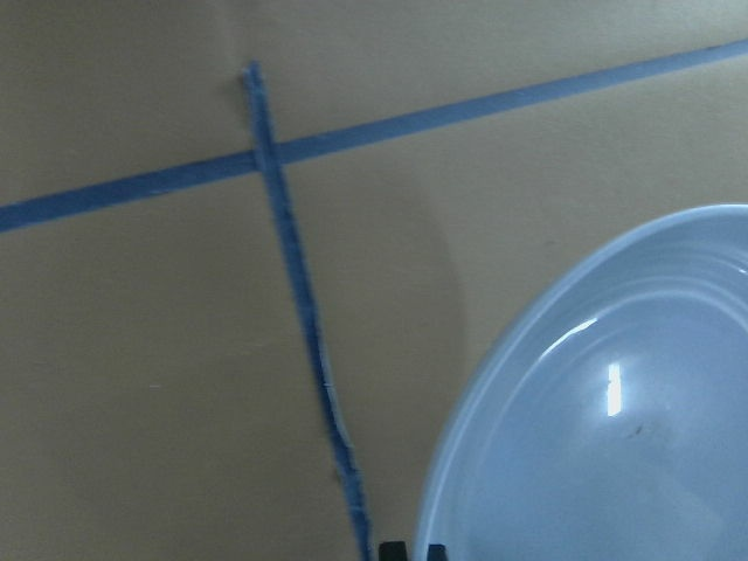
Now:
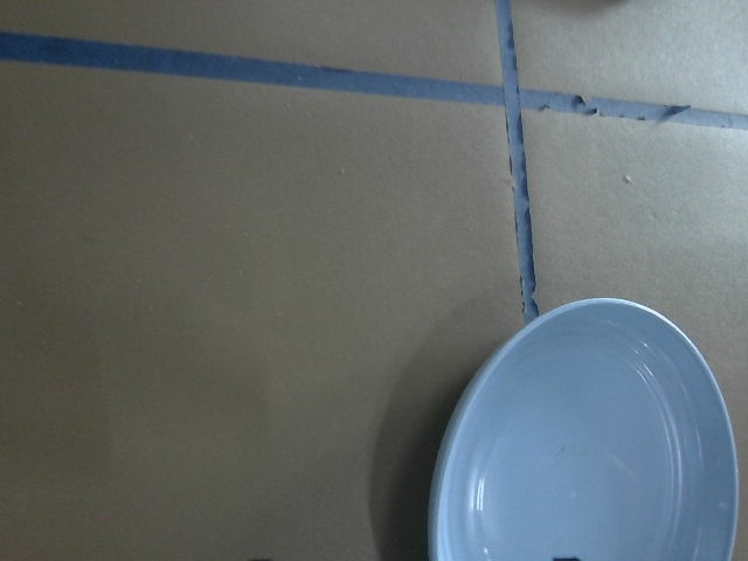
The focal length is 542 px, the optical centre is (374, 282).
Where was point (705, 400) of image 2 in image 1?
out of view
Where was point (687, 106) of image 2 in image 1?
out of view
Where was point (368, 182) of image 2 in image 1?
[722, 122]
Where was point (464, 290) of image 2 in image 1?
out of view
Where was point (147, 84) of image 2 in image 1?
[621, 89]
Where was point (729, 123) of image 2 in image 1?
out of view
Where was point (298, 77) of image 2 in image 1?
[686, 60]
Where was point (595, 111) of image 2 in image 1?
out of view
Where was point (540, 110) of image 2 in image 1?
out of view
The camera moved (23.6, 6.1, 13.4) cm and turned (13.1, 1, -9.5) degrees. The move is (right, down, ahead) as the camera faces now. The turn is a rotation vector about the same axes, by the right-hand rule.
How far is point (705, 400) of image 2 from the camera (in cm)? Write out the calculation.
In image 1: out of view, so can't triangulate
Estimated depth: about 30.6 cm
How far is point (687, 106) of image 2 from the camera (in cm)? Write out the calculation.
In image 1: out of view, so can't triangulate
Estimated depth: about 33.4 cm
